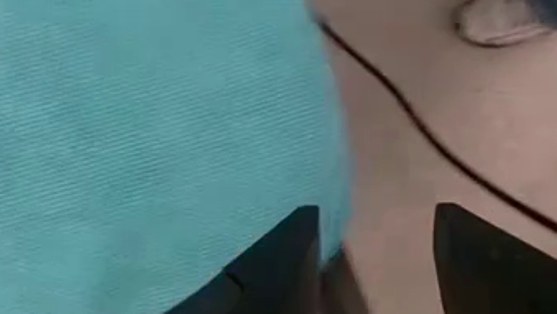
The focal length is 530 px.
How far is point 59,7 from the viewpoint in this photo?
14.2 centimetres

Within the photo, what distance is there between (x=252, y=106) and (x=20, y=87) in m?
0.06

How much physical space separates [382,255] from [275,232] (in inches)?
27.29

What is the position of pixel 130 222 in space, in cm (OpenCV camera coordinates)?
(-3.9, 1.7, 14.6)

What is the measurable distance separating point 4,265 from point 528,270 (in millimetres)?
129

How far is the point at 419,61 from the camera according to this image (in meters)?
0.74

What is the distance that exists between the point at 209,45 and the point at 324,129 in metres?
0.04

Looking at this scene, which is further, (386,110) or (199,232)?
(386,110)

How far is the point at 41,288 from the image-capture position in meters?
0.15

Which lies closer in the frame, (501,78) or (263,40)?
(263,40)

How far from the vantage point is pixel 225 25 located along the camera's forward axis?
0.14 metres

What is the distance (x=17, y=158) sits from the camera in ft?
0.47

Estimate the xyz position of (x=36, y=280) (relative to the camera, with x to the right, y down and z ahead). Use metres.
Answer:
(-0.062, 0.032, 0.146)

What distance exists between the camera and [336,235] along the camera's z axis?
0.15 meters

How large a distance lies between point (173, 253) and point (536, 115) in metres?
0.73

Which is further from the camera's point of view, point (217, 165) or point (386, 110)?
point (386, 110)

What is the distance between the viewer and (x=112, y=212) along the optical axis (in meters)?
0.15

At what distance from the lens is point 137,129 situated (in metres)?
0.14

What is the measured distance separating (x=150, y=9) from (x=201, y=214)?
56 mm

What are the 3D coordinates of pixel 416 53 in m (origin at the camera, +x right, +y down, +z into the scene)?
(0.198, -0.148, 0.742)

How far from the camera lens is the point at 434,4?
0.74 m
